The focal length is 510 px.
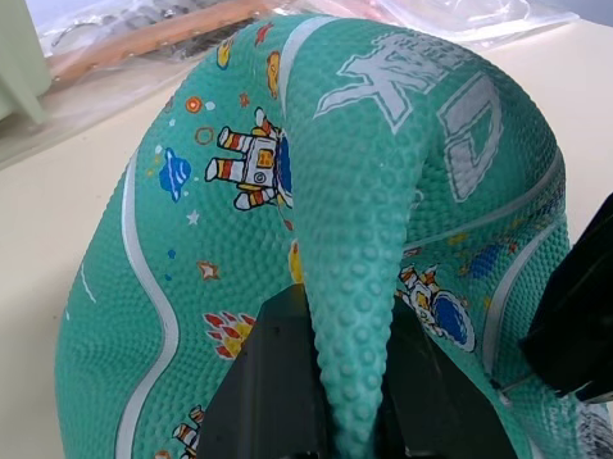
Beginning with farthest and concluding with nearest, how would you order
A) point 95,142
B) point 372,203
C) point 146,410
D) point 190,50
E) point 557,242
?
point 190,50, point 95,142, point 557,242, point 146,410, point 372,203

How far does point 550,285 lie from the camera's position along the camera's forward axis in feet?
0.418

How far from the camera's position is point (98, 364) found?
131mm

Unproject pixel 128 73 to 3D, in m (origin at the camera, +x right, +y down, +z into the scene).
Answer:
(-0.147, -0.129, 0.415)

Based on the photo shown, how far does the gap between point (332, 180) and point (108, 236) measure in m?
0.092

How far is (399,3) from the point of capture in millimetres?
494

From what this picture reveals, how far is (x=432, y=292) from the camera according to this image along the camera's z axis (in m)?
0.130

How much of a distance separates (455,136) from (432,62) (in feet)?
0.050

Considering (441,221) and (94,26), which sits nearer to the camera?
(441,221)

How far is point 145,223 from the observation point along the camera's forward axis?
131mm

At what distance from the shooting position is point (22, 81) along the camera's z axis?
32.8 centimetres

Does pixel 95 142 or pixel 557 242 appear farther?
pixel 95 142

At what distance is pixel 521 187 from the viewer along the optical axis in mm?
125

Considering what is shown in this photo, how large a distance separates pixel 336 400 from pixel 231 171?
7.4 centimetres

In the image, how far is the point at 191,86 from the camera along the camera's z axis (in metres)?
0.128

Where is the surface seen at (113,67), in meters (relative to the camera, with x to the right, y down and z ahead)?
(-0.159, -0.134, 0.415)

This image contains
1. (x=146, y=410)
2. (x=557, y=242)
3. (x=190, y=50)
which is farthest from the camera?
(x=190, y=50)

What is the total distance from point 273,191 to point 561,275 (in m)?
0.073

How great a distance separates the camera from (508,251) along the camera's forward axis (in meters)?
0.145

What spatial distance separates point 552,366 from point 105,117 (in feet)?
1.129

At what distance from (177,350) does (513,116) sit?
9.4 cm

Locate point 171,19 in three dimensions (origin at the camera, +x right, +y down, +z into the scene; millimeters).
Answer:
(-124, -192, 463)

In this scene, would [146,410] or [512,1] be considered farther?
[512,1]
